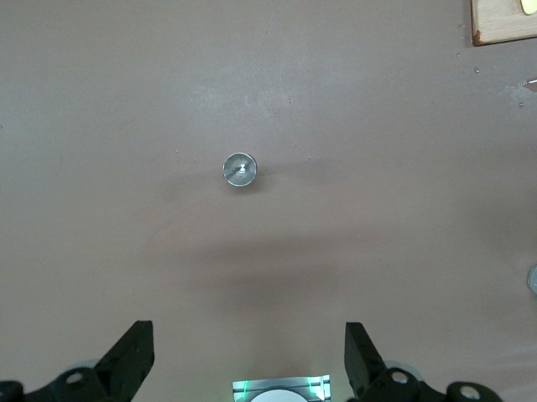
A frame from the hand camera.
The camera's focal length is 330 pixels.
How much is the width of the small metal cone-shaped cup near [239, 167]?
4.7 cm
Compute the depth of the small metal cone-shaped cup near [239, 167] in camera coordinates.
46.6 cm
